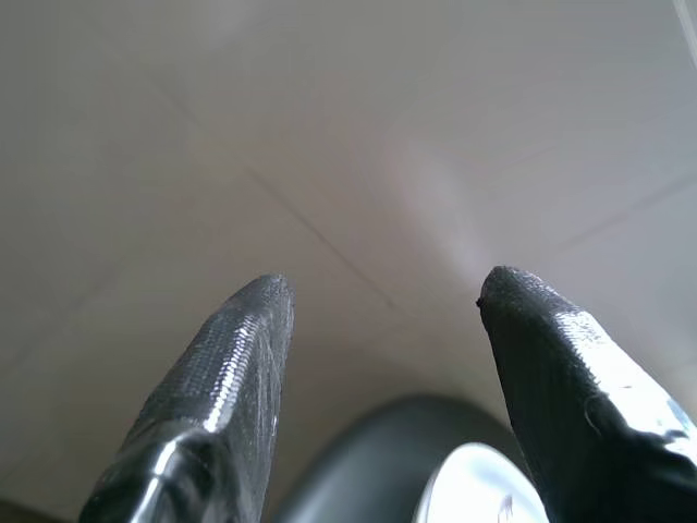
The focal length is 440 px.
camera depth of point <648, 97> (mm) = 256
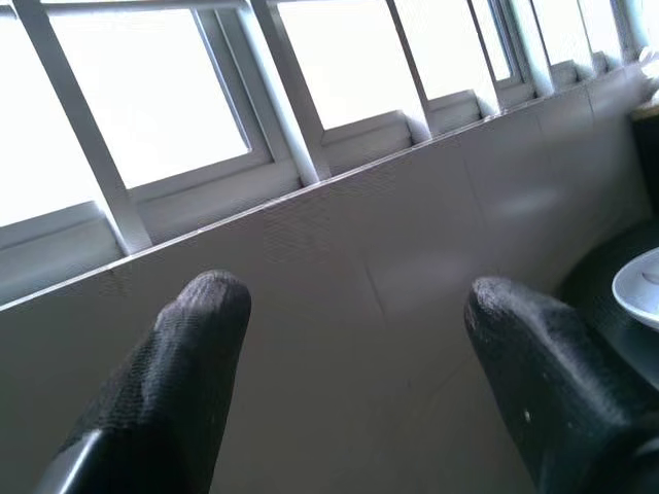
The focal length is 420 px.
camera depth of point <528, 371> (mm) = 72
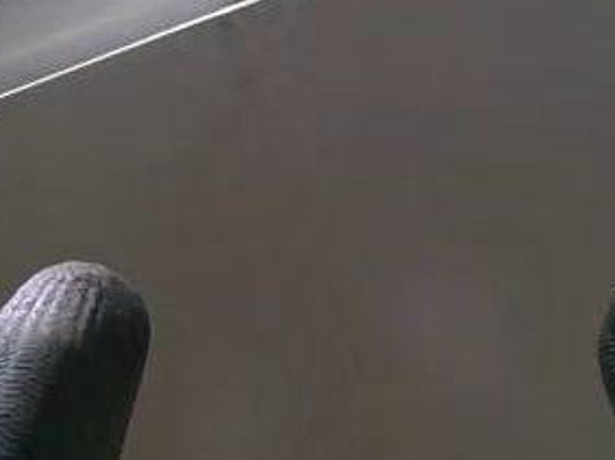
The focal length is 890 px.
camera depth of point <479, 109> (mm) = 307
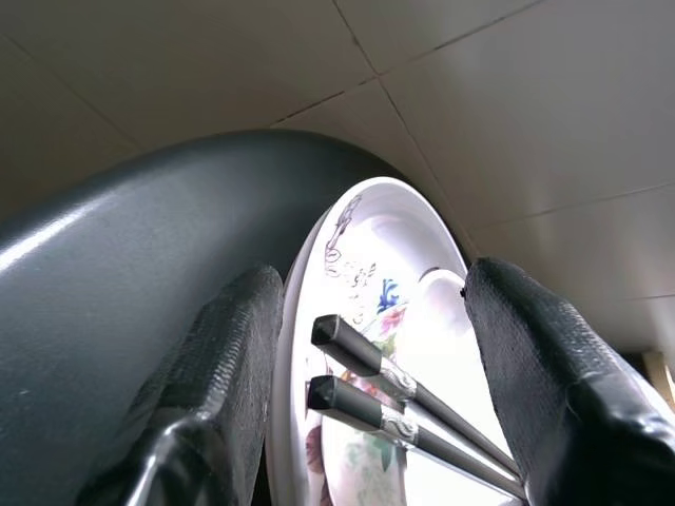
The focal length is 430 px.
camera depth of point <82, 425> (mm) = 105
